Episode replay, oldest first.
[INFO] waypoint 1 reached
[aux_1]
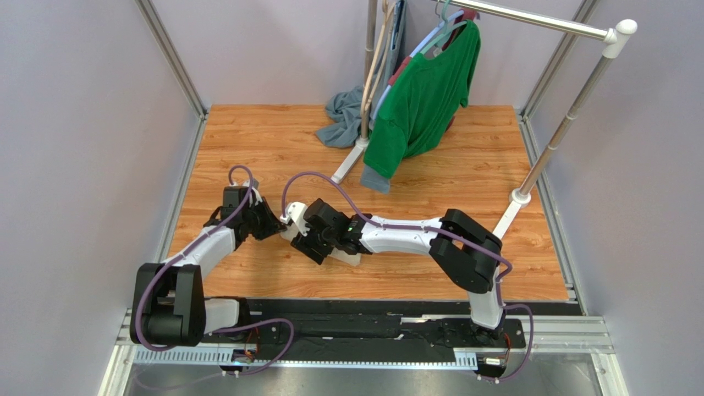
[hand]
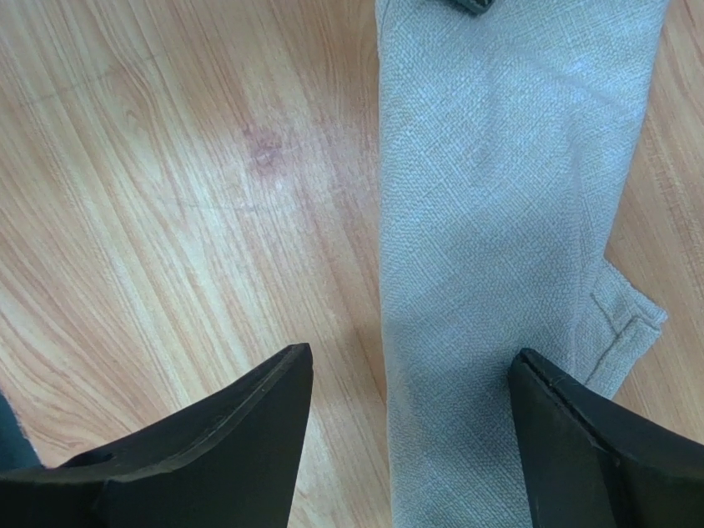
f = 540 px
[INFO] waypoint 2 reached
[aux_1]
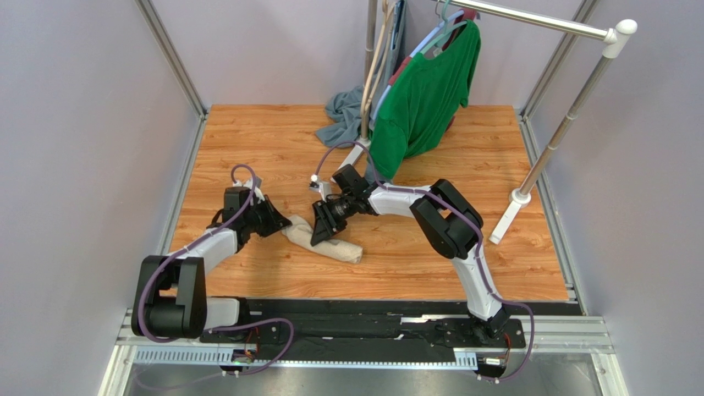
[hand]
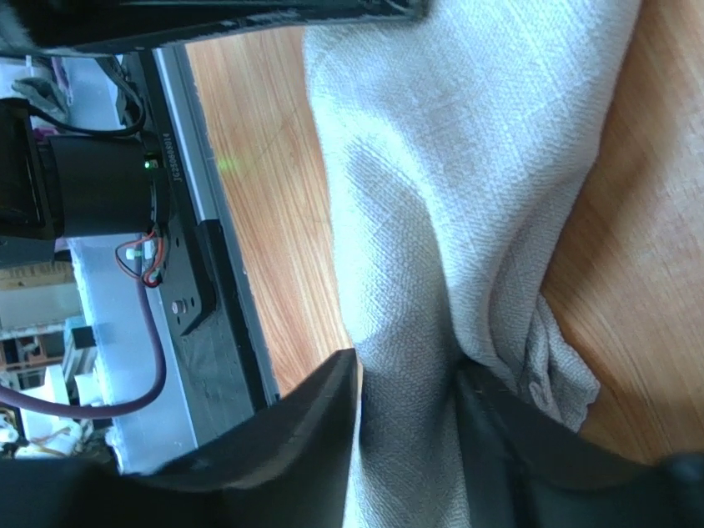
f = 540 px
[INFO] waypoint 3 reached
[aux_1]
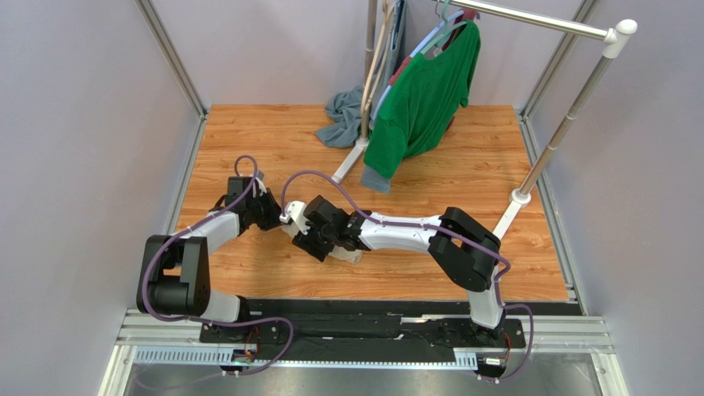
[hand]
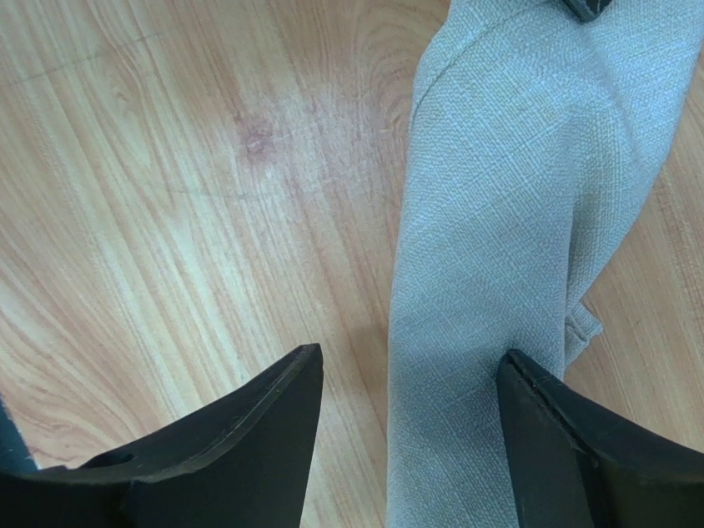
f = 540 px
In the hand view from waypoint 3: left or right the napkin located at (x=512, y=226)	right
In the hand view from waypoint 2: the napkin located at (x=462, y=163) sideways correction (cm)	right 1.1
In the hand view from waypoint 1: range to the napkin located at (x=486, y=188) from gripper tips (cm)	5.1
